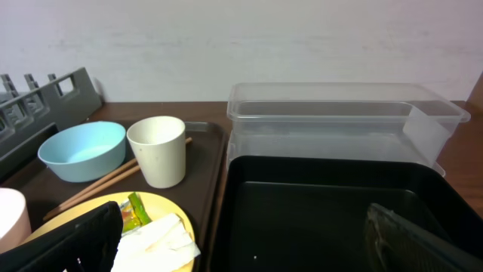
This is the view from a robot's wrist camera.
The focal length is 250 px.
### In the direction the gripper is pointing, how far off is the brown tray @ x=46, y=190?
About 21 cm.

### distance from fingertips to the plate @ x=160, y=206?
About 24 cm.

### I need the approach-axis distance from the fingertips to the white bowl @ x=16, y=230.
About 11 cm.

### the small white cup @ x=156, y=133 less than 10 cm from the end effector fingertips
Return a boolean.
False

### For the brown tray, what's the left/right correction for the gripper?
Left: 28 cm.

### I'd like to know the vertical offset, gripper frame, from my fingers' line to the white bowl.
Down: 12 cm.

### What side-to-side motion aligns the claw with the white bowl?
Left: 22 cm.

